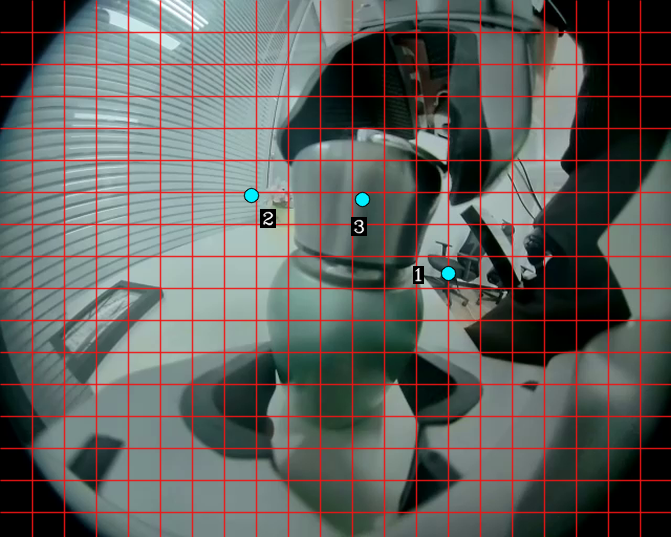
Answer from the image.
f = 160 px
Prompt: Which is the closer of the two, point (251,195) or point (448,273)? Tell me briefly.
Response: Point (251,195), it seems.

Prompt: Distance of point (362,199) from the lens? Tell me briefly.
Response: It's 4.0 centimeters away.

